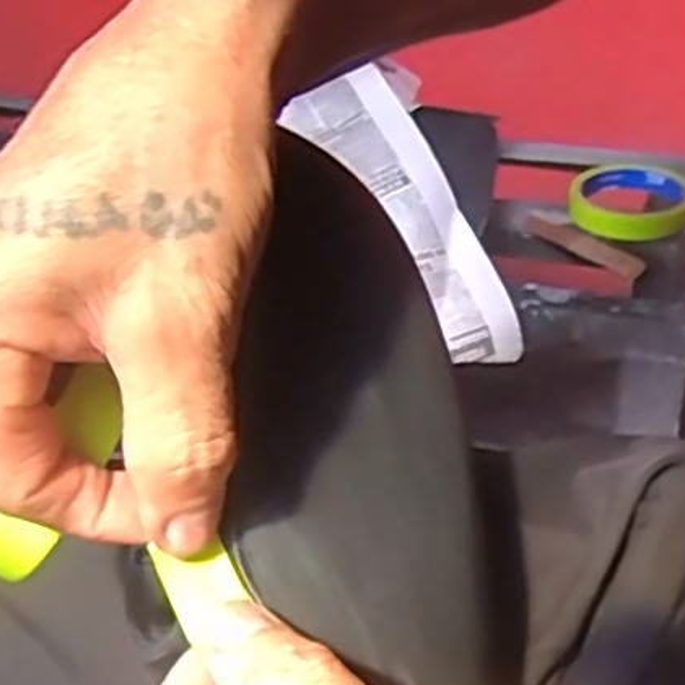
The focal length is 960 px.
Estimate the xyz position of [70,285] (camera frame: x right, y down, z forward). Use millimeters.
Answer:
(-57, -12, 204)

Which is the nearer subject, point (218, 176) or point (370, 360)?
point (218, 176)

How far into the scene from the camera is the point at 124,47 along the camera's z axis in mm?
210

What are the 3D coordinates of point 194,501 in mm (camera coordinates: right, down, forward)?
(-35, 38, 226)

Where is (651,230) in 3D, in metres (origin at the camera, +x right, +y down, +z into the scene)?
(0.226, -0.082, 0.696)

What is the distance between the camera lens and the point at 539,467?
45.0 centimetres

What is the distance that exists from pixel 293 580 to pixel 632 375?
1.415 feet

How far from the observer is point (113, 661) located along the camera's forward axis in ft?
1.193

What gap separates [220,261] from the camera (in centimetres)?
21.1

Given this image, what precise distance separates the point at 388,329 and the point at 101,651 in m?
0.172

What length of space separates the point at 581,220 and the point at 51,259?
0.577 meters

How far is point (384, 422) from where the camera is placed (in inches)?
11.46

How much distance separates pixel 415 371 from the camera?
309 millimetres

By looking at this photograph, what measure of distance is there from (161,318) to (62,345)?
0.076 ft

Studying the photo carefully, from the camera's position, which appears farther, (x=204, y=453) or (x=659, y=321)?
(x=659, y=321)

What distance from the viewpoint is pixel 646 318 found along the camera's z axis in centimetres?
60.3

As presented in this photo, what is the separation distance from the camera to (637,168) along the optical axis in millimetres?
747

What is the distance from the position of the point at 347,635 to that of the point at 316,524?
3.0 centimetres

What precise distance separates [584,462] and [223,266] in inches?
11.40

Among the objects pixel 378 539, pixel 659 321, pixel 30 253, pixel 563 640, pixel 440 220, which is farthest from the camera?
pixel 440 220

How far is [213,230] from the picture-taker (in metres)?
0.209

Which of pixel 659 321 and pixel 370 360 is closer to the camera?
pixel 370 360

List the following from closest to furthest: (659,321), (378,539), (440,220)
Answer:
(378,539), (659,321), (440,220)
